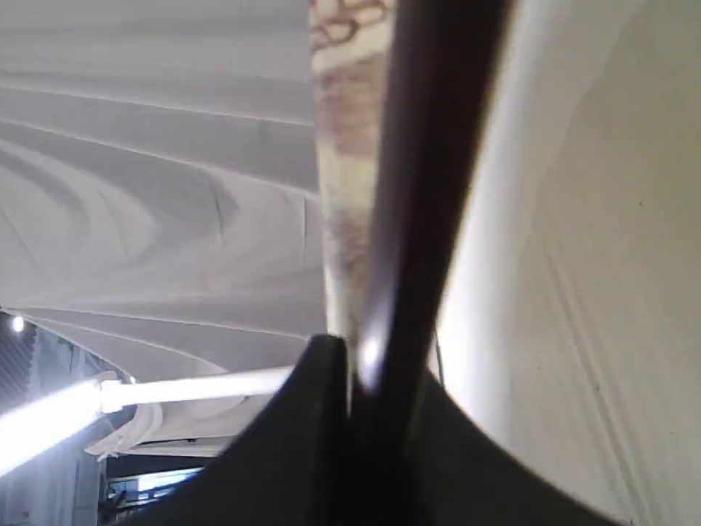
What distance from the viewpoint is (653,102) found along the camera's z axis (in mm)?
286

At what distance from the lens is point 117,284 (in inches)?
87.45

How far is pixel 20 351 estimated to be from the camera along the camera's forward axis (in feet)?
17.62

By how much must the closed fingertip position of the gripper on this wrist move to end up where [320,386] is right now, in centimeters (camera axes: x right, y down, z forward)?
(-0.6, -0.6, -2.6)

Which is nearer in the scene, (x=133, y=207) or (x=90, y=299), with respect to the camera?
(x=133, y=207)

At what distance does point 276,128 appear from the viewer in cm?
154.1

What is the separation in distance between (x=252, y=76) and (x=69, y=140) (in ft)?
1.59

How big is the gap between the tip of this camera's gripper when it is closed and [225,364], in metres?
2.88

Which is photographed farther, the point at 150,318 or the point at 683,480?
the point at 150,318

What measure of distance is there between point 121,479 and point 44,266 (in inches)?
160.54

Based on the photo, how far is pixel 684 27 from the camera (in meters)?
0.26

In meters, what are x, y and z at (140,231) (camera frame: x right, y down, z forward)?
(-0.602, -0.090, 1.930)

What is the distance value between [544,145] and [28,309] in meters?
2.30

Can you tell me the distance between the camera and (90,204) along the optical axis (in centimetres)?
177.8

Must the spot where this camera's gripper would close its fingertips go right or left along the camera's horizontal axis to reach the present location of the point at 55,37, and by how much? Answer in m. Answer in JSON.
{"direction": "left", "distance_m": 0.569}

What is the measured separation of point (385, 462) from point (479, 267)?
1.468ft

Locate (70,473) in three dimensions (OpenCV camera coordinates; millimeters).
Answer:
(-2350, 1763, 5793)

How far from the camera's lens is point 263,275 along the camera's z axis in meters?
2.24

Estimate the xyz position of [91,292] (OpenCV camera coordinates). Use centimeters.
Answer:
(-85.8, 9.7, 224.9)

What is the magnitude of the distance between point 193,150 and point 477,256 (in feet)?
3.99

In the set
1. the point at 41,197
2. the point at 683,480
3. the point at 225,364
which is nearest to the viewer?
the point at 683,480

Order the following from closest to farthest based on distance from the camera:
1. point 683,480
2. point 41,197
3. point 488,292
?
point 683,480
point 488,292
point 41,197

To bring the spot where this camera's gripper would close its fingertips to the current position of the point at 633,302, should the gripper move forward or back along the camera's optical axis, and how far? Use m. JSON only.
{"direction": "forward", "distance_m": 0.191}

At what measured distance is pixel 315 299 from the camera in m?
2.42

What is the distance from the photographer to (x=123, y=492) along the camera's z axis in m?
5.66

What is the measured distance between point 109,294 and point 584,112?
2151mm

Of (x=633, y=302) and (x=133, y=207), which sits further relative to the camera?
(x=133, y=207)
